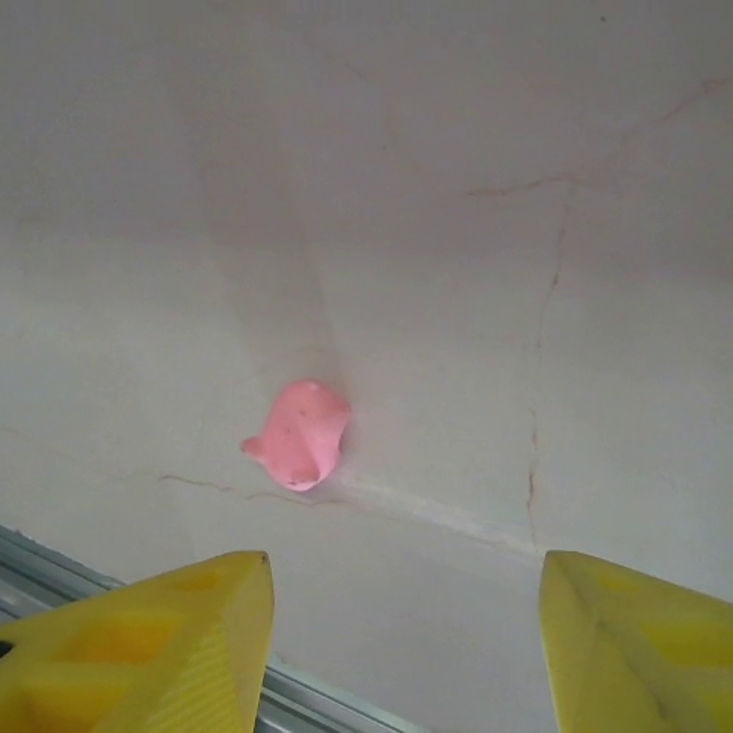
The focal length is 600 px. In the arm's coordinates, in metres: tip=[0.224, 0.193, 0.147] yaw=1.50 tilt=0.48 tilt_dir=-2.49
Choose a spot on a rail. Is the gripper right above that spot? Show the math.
Rail: at (5, 558)
Going straight down, the gripper lands at: (524, 419)
Offset right in the picture: about -0.281 m
Offset up in the picture: about -0.099 m
Picture right, in the arm's axes = (cos(yaw), sin(yaw)) = (cos(1.50), sin(1.50)) = (0.071, 0.997)
Picture up, in the arm's axes = (-sin(yaw), cos(yaw)) = (-0.997, 0.071)
Move = offset right * picture right + offset up * picture up = -0.281 * (0.071, 0.997) + (-0.099) * (-0.997, 0.071) = (0.079, -0.287) m
Target = tip + move = (0.224, 0.193) + (0.079, -0.287) = (0.303, -0.094) m
Distance to move = sqrt(0.079^2 + (-0.287)^2) = 0.298 m
Lined up (within 0.02 m)? 0.298 >= 0.02, so no
